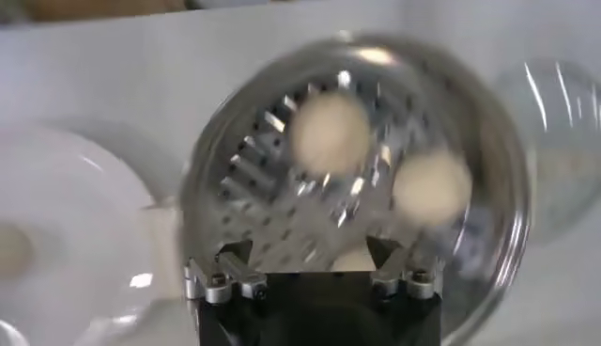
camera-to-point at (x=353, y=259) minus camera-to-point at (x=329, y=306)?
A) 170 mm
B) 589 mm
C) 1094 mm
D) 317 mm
A
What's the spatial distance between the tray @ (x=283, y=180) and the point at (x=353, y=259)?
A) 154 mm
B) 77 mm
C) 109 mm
C
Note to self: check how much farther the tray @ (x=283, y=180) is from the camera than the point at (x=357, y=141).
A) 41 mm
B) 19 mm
A
